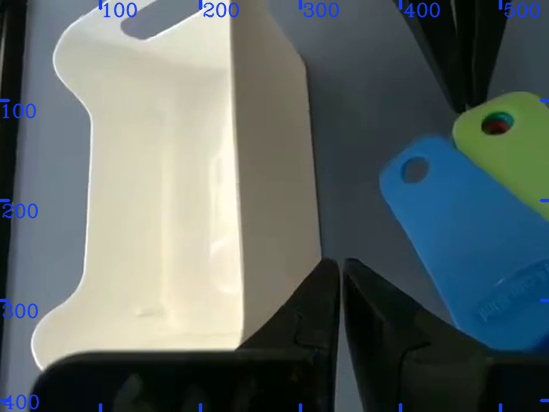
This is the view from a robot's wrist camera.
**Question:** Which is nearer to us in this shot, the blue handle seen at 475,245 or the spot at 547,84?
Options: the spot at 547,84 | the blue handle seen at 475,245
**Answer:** the blue handle seen at 475,245

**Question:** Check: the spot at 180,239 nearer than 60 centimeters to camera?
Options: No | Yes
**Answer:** Yes

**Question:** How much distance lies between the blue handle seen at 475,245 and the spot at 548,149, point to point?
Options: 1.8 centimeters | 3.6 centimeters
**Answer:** 3.6 centimeters

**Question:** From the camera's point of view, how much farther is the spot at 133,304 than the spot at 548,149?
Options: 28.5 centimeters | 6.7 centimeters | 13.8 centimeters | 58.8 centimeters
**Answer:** 13.8 centimeters

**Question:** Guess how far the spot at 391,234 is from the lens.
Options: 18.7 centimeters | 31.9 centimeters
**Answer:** 18.7 centimeters

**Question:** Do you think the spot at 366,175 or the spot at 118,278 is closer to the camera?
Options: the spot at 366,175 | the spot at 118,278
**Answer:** the spot at 366,175

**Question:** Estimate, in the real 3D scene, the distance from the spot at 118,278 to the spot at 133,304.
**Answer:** 1.9 centimeters

